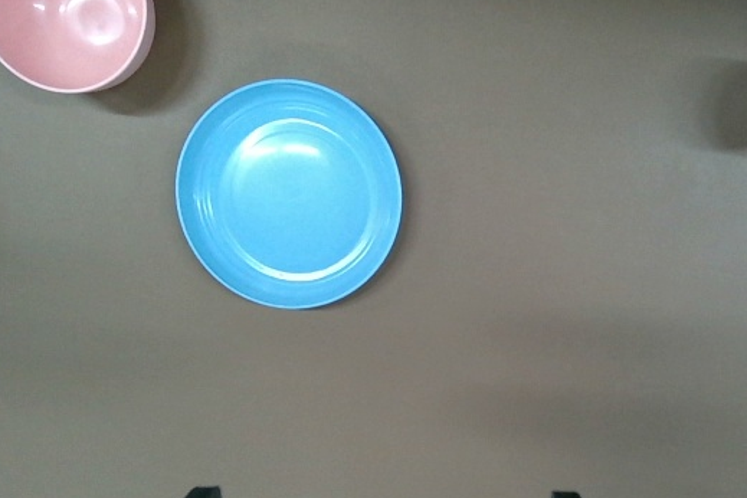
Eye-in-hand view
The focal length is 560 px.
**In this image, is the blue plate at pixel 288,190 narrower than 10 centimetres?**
No.

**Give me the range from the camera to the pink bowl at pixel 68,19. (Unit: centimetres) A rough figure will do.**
Approximately 47 centimetres.

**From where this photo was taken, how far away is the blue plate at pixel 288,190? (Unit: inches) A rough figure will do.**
Approximately 20 inches.

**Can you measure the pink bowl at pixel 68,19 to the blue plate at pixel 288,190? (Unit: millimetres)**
Approximately 230 millimetres.

